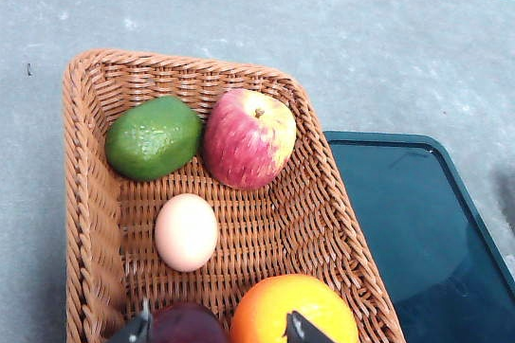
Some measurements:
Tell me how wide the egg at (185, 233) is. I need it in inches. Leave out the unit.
1.7
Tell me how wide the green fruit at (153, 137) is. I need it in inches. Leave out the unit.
2.1
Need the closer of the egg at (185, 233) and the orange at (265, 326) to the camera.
orange
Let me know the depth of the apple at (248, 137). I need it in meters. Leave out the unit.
0.309
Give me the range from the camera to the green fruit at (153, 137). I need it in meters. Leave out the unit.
0.302
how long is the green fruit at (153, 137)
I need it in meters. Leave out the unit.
0.076
